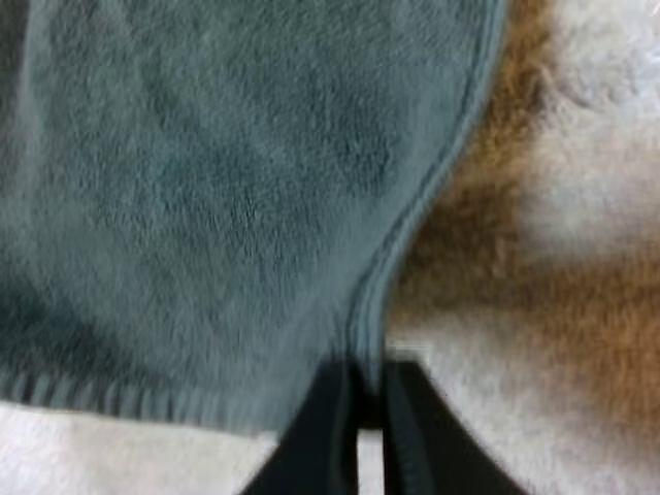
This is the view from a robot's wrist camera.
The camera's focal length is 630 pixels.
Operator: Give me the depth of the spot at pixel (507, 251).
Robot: Approximately 18 centimetres.
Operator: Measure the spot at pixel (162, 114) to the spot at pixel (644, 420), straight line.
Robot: Approximately 14 centimetres.
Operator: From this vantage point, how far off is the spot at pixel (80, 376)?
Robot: That's 18 centimetres.
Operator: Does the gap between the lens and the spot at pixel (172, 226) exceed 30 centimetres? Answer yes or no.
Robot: No.
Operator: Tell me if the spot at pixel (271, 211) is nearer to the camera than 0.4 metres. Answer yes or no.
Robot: Yes.
